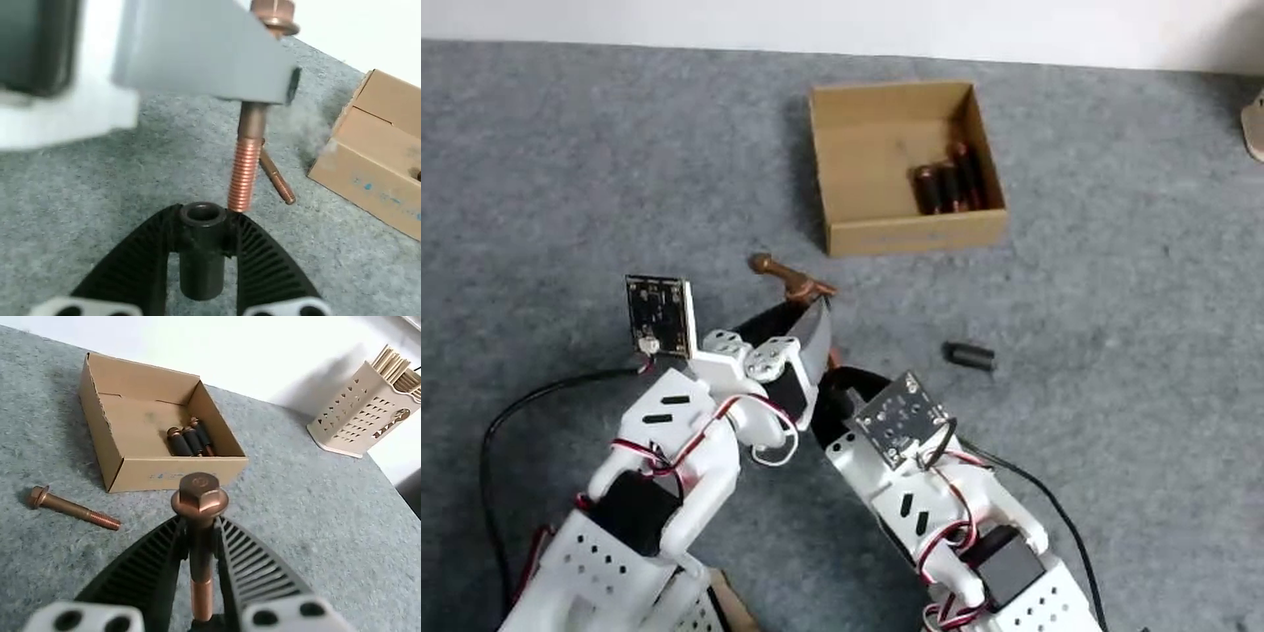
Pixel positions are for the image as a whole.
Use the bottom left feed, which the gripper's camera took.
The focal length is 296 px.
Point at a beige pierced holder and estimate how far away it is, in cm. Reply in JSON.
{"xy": [358, 415], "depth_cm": 53.6}
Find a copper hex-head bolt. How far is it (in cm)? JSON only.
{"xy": [200, 504], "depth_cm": 10.1}
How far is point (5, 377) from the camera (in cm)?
31.2
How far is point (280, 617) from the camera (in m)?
0.07
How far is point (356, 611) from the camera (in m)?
0.34
